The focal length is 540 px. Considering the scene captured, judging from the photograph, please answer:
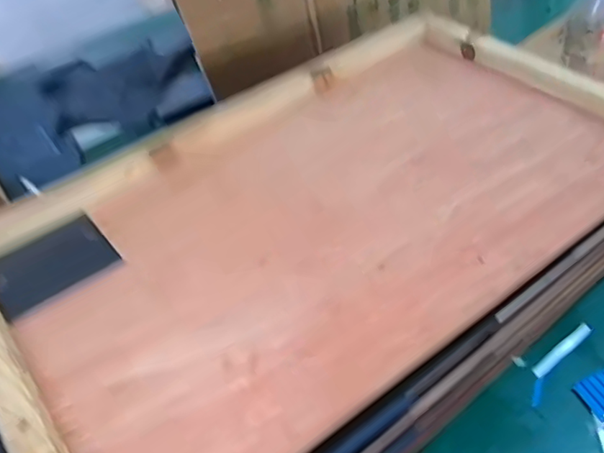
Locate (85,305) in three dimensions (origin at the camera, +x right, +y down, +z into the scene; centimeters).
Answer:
(-13.9, 5.4, 38.0)

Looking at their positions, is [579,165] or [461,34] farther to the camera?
[461,34]

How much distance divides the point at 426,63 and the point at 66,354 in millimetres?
391

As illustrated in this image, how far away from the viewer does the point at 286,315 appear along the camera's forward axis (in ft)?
1.109

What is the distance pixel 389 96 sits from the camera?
0.487 metres

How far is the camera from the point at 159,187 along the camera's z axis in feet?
1.529

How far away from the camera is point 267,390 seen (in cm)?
30.2

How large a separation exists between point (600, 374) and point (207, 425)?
0.936ft

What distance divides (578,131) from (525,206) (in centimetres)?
10.0

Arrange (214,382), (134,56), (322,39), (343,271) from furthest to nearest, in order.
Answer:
1. (134,56)
2. (322,39)
3. (343,271)
4. (214,382)

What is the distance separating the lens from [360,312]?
1.070 ft

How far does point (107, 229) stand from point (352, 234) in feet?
0.613

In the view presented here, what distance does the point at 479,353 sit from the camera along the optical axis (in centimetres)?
33.6

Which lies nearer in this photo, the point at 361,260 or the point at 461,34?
the point at 361,260

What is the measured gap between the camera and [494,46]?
20.08 inches

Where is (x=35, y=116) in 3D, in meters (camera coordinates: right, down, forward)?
(-0.349, -0.139, 0.828)

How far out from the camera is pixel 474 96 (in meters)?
0.459

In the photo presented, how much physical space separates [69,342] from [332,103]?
0.961ft

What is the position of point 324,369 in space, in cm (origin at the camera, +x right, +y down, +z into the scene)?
(1.3, 8.3, 30.4)

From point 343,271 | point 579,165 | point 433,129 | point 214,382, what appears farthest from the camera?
point 433,129

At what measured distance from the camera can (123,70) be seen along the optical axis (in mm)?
912

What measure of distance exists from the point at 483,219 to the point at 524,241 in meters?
0.033

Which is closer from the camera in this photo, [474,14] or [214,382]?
[214,382]
